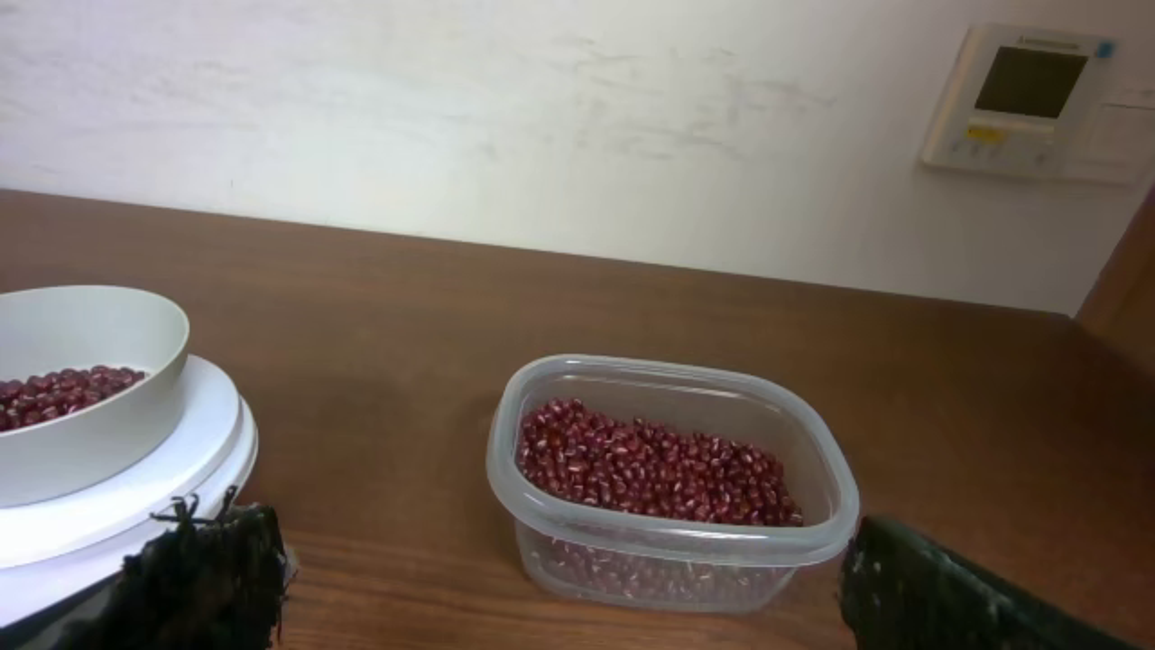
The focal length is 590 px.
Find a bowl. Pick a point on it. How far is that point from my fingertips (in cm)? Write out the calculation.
Where the fingertips would meet: at (571, 539), depth ≈ 9.5 cm
Bowl: at (619, 558), depth ≈ 24.1 cm
Ahead = object depth - fingertip depth = 24.1 - 9.5 = 14.6 cm
Right of the fingertips ≈ 2.0 cm
Down from the fingertips ≈ 6.2 cm
Total distance = √(ahead² + right² + down²) = √(14.6² + 2.0² + 6.2²) = 16.0 cm
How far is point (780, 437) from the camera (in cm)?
30.6
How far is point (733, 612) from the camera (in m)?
0.272
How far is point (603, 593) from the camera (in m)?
0.262
